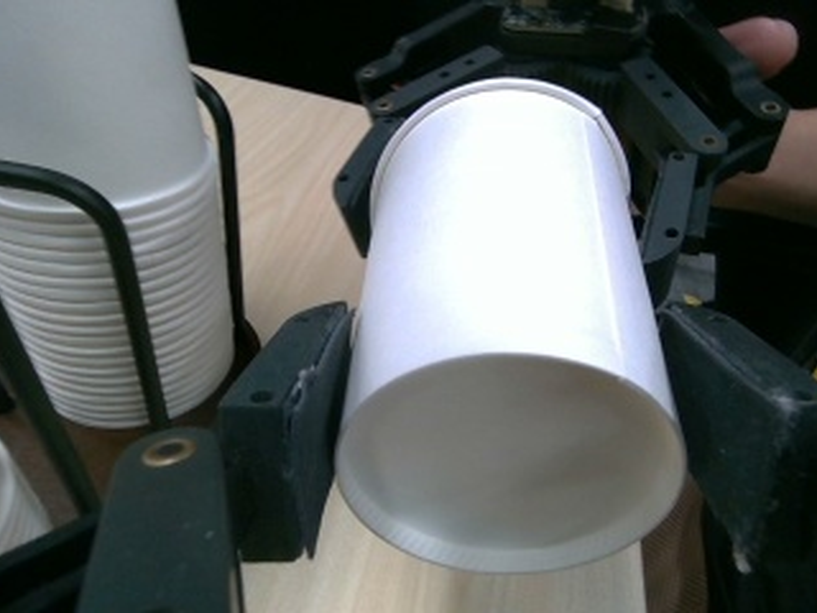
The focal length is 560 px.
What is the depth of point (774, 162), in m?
0.318
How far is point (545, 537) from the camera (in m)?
0.089
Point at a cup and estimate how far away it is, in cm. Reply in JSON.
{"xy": [509, 453], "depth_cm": 7.8}
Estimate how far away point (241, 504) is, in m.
0.067
